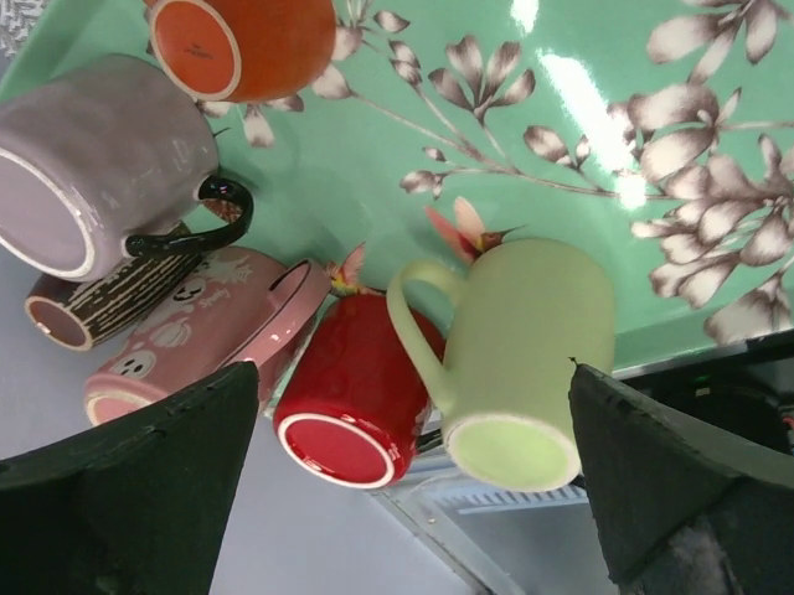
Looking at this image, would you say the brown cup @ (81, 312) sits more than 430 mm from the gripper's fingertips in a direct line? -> No
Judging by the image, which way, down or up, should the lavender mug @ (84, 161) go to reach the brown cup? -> Down
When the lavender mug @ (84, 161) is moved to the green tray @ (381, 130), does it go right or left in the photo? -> Right
